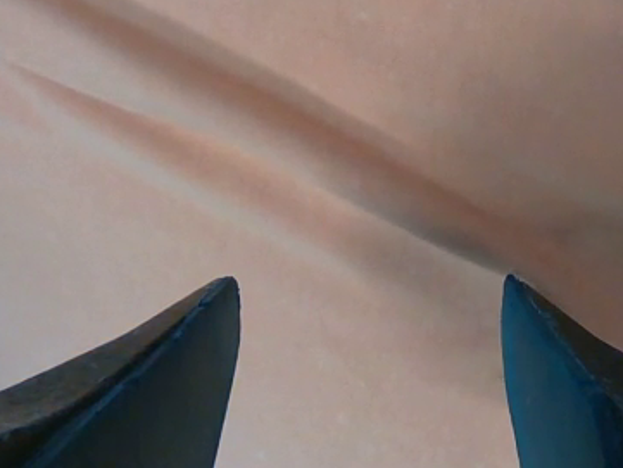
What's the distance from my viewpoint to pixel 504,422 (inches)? Its depth is about 7.0 inches.
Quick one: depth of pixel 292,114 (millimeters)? It's about 168 millimeters away.
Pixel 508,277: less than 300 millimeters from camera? Yes.
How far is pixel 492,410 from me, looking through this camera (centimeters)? I'd say 17.9 centimeters.
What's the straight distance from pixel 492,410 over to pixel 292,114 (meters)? 0.094 meters
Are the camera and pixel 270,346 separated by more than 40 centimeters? No.
